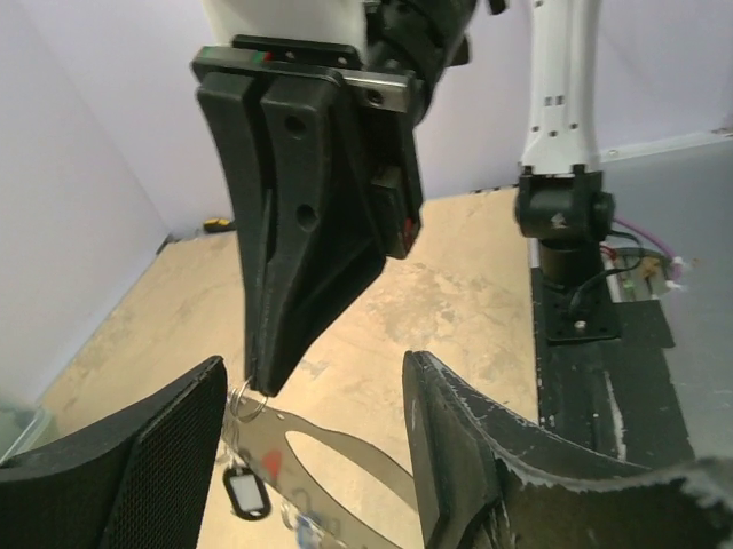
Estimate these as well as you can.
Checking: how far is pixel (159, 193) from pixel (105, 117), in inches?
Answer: Roughly 6.9 inches.
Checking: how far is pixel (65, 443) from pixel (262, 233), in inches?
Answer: Roughly 4.5 inches.
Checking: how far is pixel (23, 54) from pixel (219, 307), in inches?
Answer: Roughly 20.9 inches.
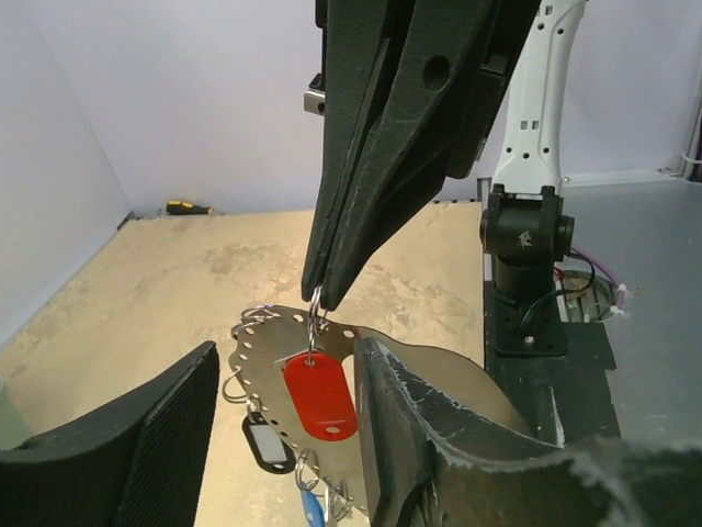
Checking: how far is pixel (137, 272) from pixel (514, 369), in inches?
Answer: Roughly 24.5 inches.
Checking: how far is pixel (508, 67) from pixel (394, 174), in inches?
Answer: Roughly 2.2 inches.
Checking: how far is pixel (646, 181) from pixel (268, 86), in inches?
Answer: Roughly 24.1 inches.
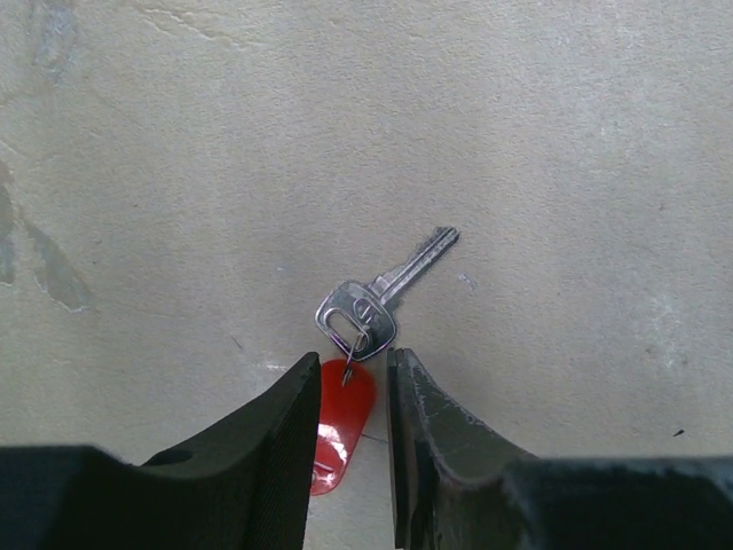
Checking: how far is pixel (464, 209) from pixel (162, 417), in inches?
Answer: Roughly 4.9 inches.
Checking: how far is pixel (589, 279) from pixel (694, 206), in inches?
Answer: Roughly 1.5 inches.
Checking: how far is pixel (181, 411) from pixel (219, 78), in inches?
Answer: Roughly 4.4 inches.
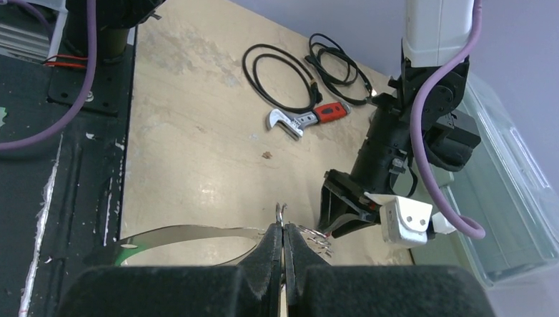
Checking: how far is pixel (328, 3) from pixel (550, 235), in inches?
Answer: Roughly 24.2 inches.
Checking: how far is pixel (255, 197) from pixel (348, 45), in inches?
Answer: Roughly 22.7 inches.
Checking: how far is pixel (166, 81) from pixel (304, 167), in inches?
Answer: Roughly 10.0 inches.
